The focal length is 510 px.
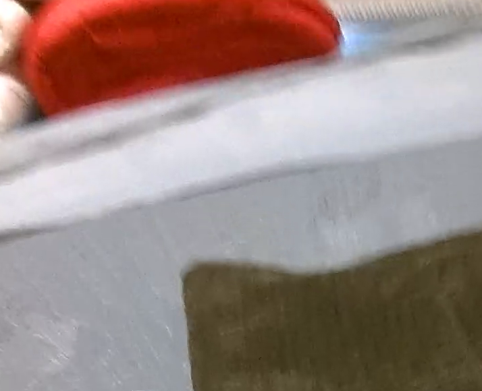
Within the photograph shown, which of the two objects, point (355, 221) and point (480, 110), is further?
point (480, 110)

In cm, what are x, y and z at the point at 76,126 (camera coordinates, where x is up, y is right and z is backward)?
(12.1, -27.3, -80.5)

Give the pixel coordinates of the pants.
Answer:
[374, 369]

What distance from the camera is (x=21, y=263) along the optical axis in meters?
0.555

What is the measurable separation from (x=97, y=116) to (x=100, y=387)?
54.9cm

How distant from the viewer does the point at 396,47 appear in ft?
3.182

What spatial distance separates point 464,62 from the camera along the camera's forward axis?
0.892 metres

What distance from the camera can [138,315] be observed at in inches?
17.62

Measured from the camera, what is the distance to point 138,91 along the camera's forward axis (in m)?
0.891

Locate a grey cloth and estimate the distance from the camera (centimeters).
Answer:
(239, 153), 68.5 centimeters

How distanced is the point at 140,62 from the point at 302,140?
350 millimetres

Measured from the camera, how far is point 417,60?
0.912 metres

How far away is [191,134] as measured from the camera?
29.96 inches

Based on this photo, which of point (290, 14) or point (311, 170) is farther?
point (290, 14)

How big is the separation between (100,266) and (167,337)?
0.477ft

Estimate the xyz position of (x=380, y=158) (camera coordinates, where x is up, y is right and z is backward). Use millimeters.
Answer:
(50, 177, -630)

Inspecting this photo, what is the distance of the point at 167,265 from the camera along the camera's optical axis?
503 mm

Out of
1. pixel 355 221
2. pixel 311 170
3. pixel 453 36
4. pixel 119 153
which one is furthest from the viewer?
pixel 453 36

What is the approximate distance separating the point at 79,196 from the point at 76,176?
0.193 ft
